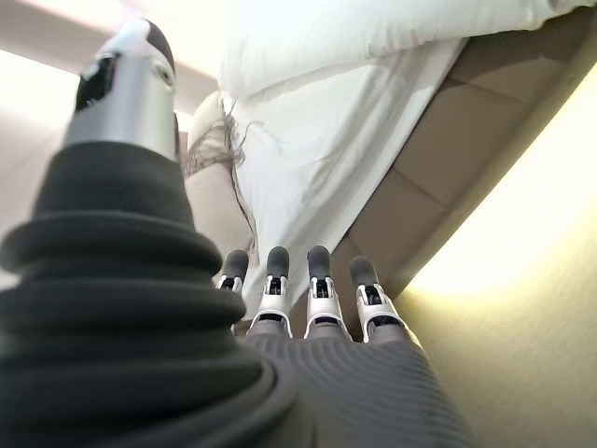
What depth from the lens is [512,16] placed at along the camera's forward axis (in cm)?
41.9

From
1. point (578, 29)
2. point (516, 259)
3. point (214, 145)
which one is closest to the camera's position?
point (578, 29)

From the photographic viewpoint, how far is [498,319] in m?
0.58

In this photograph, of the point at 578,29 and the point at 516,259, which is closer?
the point at 578,29

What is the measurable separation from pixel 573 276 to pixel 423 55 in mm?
464

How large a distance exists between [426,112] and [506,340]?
1.518 ft

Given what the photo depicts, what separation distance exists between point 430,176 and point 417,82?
18.4 cm

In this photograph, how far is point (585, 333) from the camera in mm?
476

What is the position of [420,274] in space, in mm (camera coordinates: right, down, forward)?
(298, 145, 626)

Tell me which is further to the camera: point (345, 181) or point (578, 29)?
point (345, 181)

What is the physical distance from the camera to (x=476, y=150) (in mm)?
517

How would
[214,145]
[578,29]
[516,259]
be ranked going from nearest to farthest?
[578,29] → [516,259] → [214,145]

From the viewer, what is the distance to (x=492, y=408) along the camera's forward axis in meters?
0.55

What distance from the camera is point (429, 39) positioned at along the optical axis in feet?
1.61

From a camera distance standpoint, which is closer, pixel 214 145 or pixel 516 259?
pixel 516 259

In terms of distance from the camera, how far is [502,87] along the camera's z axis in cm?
49.7

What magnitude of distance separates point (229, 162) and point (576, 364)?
43.67 inches

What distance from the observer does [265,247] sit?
0.76 metres

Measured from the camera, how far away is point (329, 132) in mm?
627

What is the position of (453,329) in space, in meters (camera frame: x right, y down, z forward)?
(0.378, 0.266, 0.646)

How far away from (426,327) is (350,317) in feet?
0.62

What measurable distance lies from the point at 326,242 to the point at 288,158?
0.776 ft

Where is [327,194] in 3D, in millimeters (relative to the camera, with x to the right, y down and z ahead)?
(111, -28, 665)
